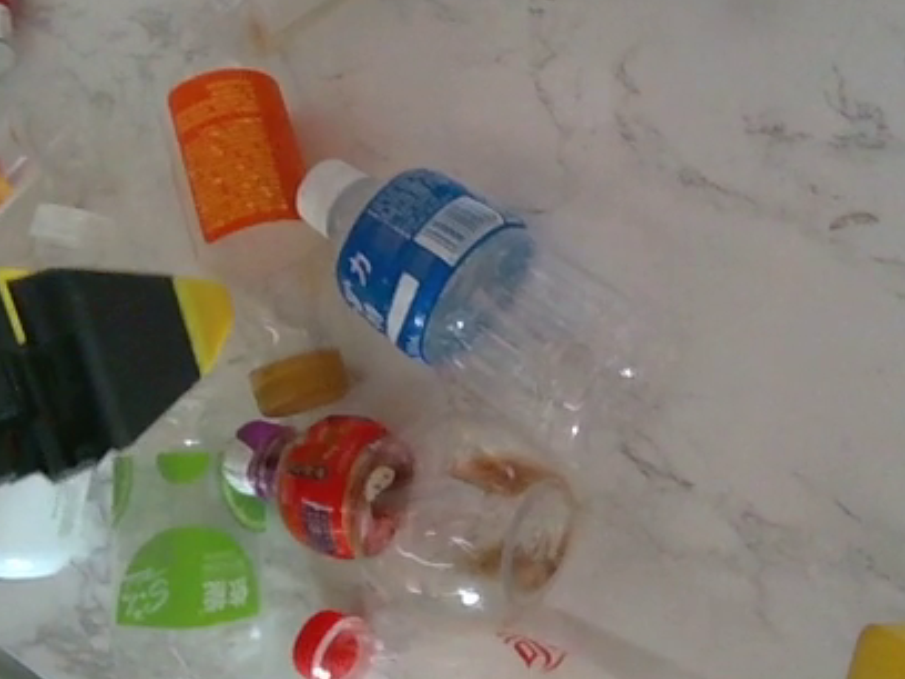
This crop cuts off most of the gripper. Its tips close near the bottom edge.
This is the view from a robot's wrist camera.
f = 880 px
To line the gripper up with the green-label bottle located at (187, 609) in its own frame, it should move 9.5 centimetres left and 18.4 centimetres down.
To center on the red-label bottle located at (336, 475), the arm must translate left.
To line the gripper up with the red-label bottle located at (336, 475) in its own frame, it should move 3.1 centimetres left and 11.4 centimetres down.
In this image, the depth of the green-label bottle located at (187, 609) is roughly 35.9 centimetres.
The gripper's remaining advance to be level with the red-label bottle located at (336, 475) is 20.3 centimetres.
